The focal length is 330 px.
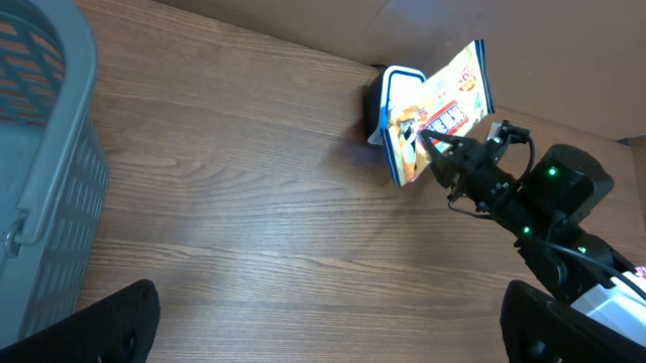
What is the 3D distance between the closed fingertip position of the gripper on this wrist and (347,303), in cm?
46.5

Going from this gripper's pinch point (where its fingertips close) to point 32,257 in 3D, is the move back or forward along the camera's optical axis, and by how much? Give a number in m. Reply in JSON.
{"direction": "forward", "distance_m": 0.094}

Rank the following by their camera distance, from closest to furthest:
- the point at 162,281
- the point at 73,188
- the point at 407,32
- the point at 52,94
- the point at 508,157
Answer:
the point at 73,188 < the point at 52,94 < the point at 162,281 < the point at 407,32 < the point at 508,157

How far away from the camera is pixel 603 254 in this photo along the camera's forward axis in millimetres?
363

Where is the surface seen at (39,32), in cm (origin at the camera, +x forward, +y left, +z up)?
(24.7, 21.6, 11.4)

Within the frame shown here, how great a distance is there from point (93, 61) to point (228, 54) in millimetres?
357

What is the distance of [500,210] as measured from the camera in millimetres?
421

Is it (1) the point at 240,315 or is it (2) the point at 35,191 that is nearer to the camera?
(2) the point at 35,191

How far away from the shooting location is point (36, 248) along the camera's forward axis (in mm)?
190

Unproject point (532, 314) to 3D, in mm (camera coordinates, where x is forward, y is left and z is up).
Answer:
(79, -51, -32)

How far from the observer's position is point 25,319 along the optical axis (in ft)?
0.651

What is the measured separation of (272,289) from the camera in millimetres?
493

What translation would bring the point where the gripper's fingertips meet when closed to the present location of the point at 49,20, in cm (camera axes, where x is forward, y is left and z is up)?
(11.7, 17.8, 14.0)

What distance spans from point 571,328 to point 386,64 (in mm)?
640

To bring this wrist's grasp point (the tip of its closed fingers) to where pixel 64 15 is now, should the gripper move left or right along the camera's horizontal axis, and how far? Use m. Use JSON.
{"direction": "left", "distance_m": 0.172}

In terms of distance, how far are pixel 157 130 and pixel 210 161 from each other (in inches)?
3.43

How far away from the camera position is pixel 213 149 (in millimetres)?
506

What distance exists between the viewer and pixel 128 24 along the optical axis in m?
0.499

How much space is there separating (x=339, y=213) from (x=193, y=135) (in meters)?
0.264

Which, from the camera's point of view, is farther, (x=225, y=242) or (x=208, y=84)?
(x=208, y=84)

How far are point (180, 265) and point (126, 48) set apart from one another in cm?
33.5

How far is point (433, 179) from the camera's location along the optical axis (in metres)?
0.645

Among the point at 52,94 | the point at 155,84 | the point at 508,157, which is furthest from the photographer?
the point at 508,157

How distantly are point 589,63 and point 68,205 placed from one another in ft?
2.682

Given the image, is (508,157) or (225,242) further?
(508,157)

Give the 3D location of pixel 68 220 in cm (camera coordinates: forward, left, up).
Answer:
(28.6, 22.6, -3.3)

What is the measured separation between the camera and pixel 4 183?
0.402 m
